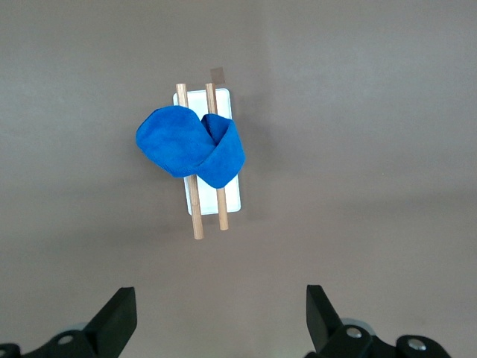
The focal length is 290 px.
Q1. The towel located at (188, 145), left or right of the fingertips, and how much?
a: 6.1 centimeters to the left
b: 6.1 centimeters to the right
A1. a

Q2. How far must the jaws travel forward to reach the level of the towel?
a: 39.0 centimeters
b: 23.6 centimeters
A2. b

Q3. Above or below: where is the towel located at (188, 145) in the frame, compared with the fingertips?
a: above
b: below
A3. a

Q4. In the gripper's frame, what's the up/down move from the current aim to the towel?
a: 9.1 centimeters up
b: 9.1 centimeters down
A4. a

